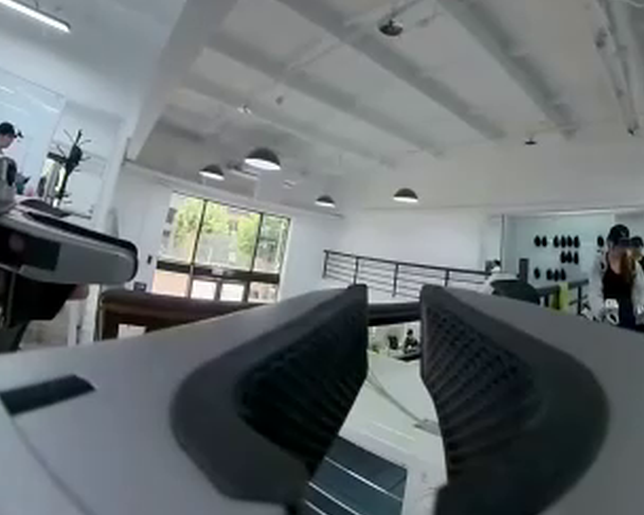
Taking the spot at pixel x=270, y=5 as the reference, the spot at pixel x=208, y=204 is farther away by 5.44 m.
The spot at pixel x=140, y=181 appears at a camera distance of 7.69 m.
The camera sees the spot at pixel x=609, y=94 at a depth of 2.99 m.
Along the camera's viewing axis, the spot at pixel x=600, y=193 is 4.23 m out.
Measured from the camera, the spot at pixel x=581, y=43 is 2.23 m away.
